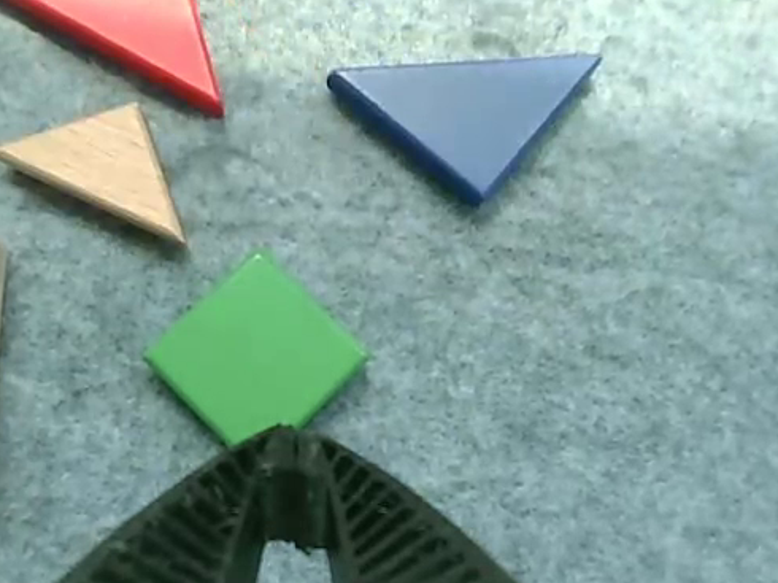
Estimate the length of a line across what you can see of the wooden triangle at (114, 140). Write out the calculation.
True size: about 2.5 cm
Edge pixels: (87, 200), (131, 104)
Apparent size = sqrt((131 - 87)^2 + (200 - 104)^2) = 106 px
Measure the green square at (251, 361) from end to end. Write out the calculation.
True size: about 3.5 cm
Edge pixels: (198, 415), (313, 300)
Apparent size = sqrt((313 - 198)^2 + (415 - 300)^2) = 163 px
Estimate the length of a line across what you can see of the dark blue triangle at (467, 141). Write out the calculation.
True size: about 3.5 cm
Edge pixels: (463, 62), (471, 202)
Apparent size = sqrt((471 - 463)^2 + (202 - 62)^2) = 140 px
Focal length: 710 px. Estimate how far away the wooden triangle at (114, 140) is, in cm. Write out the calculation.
Distance from the camera = focal length * true size / apparent size = 710 * 2.5 / 106 = 16.7 cm
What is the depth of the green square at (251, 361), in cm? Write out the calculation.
Distance from the camera = focal length * true size / apparent size = 710 * 3.5 / 163 = 15.2 cm
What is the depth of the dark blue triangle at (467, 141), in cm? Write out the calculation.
Distance from the camera = focal length * true size / apparent size = 710 * 3.5 / 140 = 17.8 cm
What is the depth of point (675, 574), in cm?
16.6
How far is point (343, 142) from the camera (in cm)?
17.6
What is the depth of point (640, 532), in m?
0.166
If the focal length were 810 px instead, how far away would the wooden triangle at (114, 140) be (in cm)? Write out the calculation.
Distance from the camera = focal length * true size / apparent size = 810 * 2.5 / 106 = 19.1 cm
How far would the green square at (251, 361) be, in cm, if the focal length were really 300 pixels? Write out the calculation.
Distance from the camera = focal length * true size / apparent size = 300 * 3.5 / 163 = 6.4 cm
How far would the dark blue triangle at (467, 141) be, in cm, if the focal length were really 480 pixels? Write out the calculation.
Distance from the camera = focal length * true size / apparent size = 480 * 3.5 / 140 = 12.0 cm
